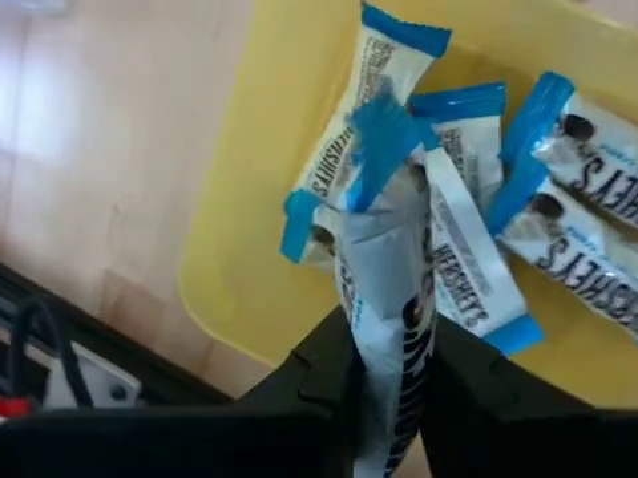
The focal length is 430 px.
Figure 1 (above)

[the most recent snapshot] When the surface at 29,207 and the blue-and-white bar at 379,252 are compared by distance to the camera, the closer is the blue-and-white bar at 379,252.
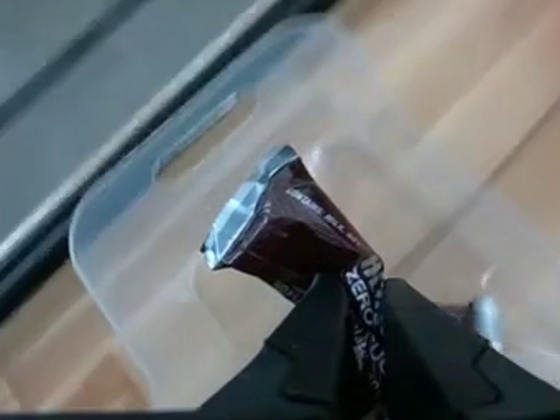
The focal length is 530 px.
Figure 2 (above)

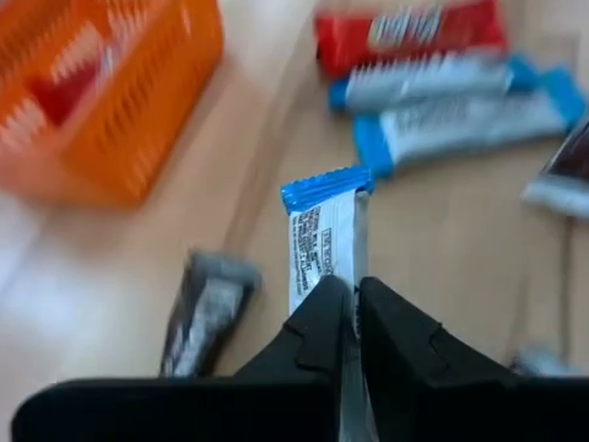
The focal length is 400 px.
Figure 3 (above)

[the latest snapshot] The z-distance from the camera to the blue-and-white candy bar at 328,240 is eleven centimetres.
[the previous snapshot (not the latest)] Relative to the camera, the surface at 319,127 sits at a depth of twenty-nine centimetres.
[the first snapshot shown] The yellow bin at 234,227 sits twenty-one centimetres from the camera.
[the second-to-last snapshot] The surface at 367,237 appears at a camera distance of twenty-six centimetres.
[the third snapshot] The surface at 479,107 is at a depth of sixteen centimetres.
